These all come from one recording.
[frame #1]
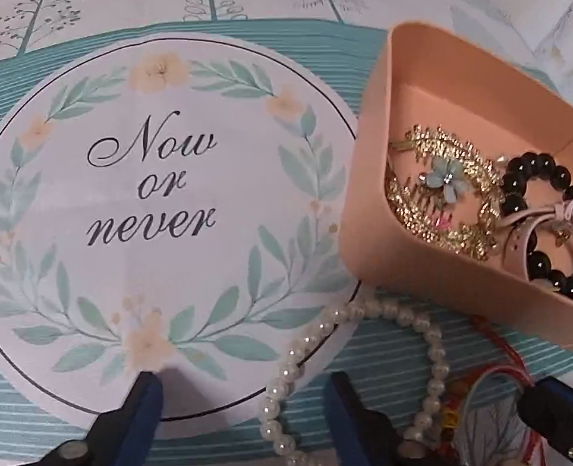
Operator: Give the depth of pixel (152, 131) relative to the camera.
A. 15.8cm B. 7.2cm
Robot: A
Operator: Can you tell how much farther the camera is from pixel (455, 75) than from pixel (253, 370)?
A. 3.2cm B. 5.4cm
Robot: B
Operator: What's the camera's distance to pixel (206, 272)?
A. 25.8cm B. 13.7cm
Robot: B
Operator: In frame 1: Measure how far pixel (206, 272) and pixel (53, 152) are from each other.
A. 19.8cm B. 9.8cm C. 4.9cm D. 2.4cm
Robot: B
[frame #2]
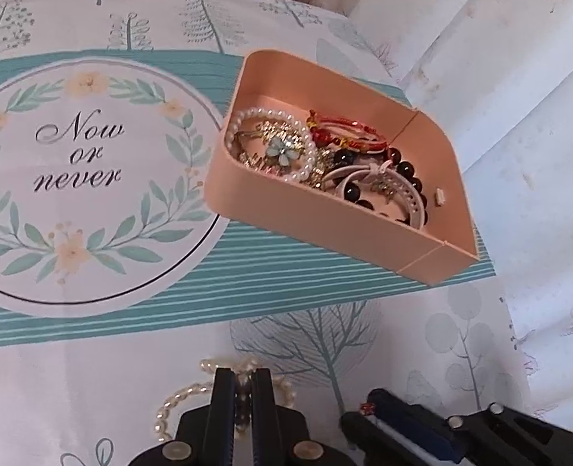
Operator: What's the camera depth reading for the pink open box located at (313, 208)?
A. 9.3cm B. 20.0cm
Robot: B
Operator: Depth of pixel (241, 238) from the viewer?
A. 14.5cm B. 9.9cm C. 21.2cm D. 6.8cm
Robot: C
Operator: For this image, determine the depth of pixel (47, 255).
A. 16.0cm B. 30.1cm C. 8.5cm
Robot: A
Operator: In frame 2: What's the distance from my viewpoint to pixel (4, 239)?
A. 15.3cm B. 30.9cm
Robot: A
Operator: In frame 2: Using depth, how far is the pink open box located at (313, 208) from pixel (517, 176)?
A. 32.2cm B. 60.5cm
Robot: A
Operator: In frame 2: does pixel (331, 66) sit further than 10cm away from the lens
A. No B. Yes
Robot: B
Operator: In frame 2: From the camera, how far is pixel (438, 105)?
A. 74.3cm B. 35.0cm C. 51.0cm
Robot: C
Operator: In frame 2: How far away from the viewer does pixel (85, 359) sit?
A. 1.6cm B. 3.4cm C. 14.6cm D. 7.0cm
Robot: C
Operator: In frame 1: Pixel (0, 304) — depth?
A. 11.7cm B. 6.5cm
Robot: A
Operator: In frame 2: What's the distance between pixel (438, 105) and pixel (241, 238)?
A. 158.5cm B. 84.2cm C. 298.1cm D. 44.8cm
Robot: D
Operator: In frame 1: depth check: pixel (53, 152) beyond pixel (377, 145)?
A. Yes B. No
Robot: A
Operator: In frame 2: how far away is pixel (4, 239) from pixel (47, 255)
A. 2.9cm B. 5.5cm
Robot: A
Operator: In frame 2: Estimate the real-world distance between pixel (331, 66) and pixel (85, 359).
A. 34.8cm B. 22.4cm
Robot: A
